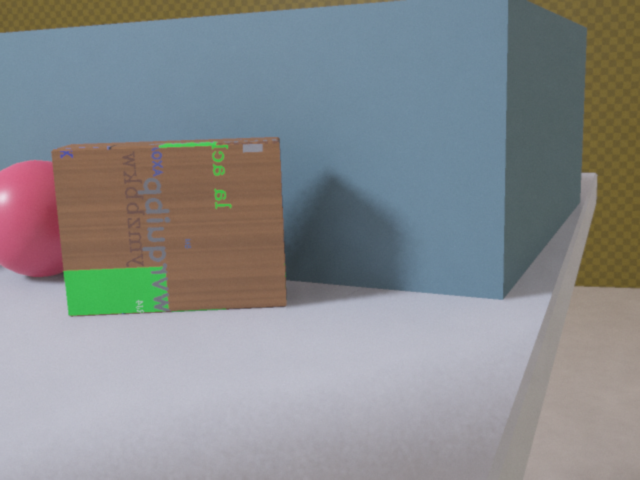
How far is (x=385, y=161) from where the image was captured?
1.037 feet

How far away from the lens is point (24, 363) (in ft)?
0.828

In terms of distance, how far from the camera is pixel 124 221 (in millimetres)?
295

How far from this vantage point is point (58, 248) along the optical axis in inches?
13.76

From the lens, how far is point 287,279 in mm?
348

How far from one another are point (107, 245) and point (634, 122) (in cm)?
363.6

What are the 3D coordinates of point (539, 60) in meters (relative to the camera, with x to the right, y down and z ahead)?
(0.102, -0.084, 0.351)

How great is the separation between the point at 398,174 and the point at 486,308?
0.066 meters

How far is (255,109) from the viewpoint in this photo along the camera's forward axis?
1.108 ft

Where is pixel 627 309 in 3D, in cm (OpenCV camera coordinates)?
(137.4, 31.0, 336.1)

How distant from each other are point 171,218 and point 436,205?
0.108 metres

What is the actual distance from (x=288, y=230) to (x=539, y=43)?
5.71 inches

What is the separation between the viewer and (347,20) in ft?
1.021

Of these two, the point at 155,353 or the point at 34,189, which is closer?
the point at 155,353

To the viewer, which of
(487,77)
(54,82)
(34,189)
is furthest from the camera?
(54,82)

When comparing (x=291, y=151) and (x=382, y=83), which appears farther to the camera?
(x=291, y=151)

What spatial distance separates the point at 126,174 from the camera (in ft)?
0.957
